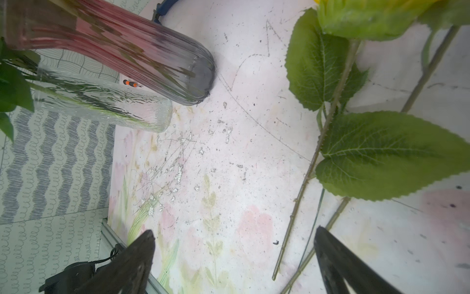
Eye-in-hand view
**If rows were numbered upward starting from the bottom edge, which of the thin stem at <341, 83> or the pink vase at <92, 28> would be in a lower-numbered row?**
the thin stem

**If this photo were mirrored left-to-right, would the thin stem at <341, 83> then appear to the left of the pink vase at <92, 28>?**
yes

**Measuring each object's horizontal distance from the right edge of the image, which is closer, the thin stem at <341, 83> or the pink vase at <92, 28>?**
the thin stem

